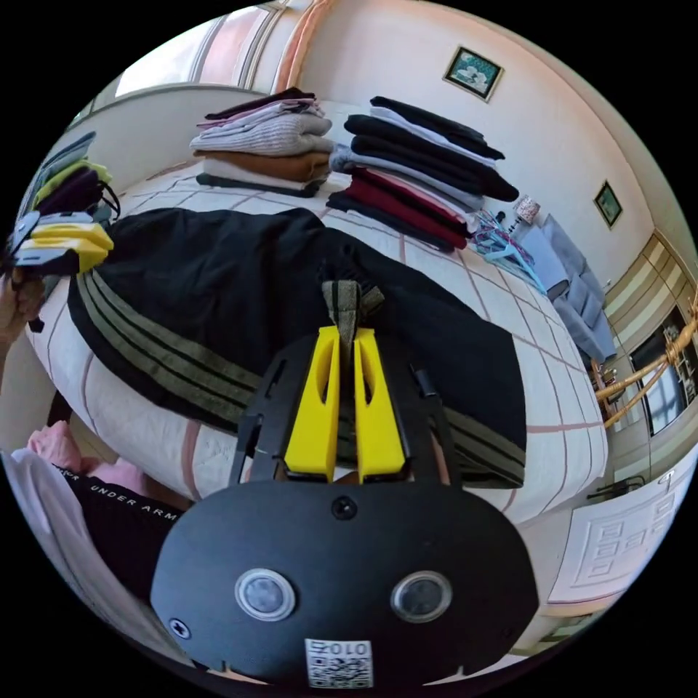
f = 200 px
Prompt: is the spot at pixel (471,482) nearer to camera compared to the spot at pixel (195,414)
Response: no

Prompt: is the spot at pixel (280,209) nearer to camera compared to the spot at pixel (302,242)
Response: no

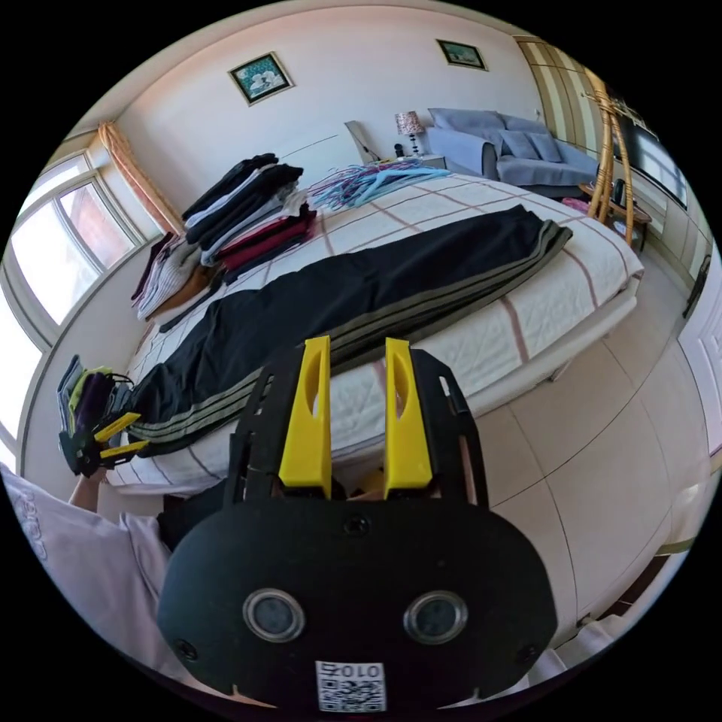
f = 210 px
Prompt: is the spot at pixel (443,340) nearer to camera compared to the spot at pixel (304,307)
Response: yes

Prompt: is the spot at pixel (371,444) nearer to camera compared to the spot at pixel (418,296)
Response: no

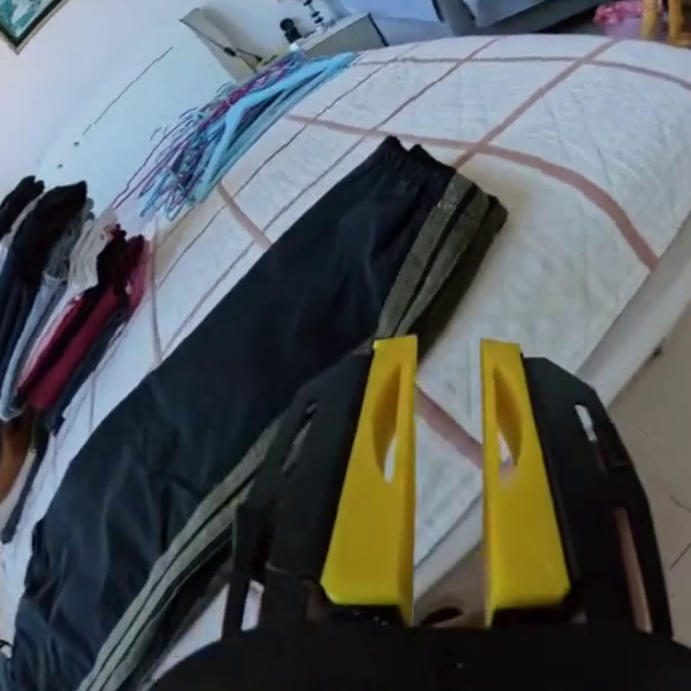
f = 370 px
Prompt: is the spot at pixel (498,235) nearer to camera compared to the spot at pixel (555,535)
Response: no

Prompt: is the spot at pixel (546,504) nearer to camera compared to the spot at pixel (548,283)
Response: yes

